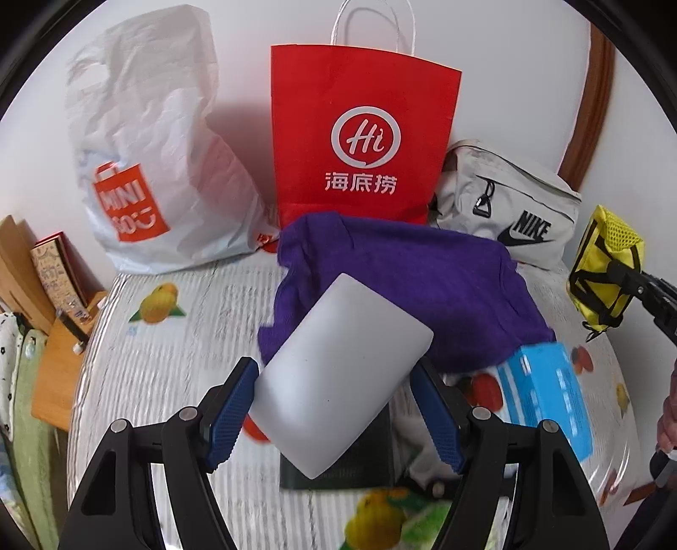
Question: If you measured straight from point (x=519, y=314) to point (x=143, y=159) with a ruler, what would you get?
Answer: 49.1cm

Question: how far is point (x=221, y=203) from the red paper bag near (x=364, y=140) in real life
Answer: 18.6cm

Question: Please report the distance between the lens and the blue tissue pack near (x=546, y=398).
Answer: 18.1cm

